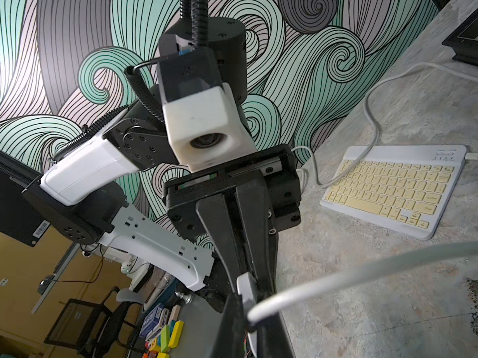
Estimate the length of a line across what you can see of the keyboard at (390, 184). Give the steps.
Actual span ≈ 14.7 cm
Endpoints: (377, 225), (404, 146)
Span in the image = √((404 − 377)² + (225 − 146)²) = 83 px
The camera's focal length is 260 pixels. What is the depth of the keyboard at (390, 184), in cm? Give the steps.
Depth = focal length × actual span / span in the image = 260 × 14.7 / 83 = 46.0 cm
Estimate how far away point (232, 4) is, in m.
0.62
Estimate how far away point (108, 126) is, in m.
0.28
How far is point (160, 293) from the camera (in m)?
0.94
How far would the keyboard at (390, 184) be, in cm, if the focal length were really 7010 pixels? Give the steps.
Depth = focal length × actual span / span in the image = 7010 × 14.7 / 83 = 1241.5 cm
